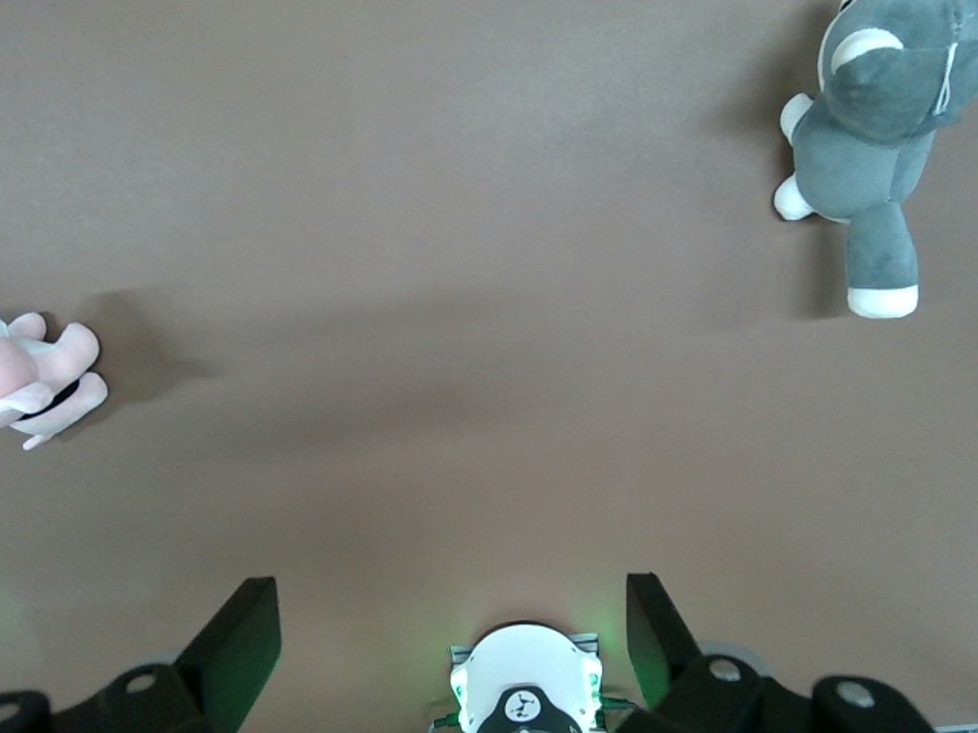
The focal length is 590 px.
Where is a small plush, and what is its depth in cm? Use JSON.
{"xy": [897, 60], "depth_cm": 39.7}
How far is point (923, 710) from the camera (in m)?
0.739
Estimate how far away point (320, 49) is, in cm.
53.9
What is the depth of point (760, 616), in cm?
70.5
